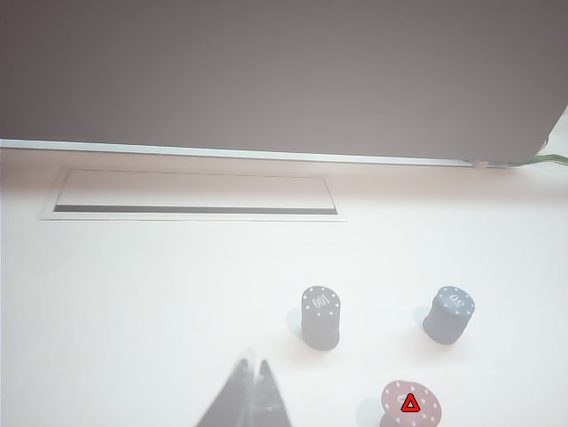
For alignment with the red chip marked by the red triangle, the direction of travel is right.
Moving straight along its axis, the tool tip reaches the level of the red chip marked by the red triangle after 14.9 cm.
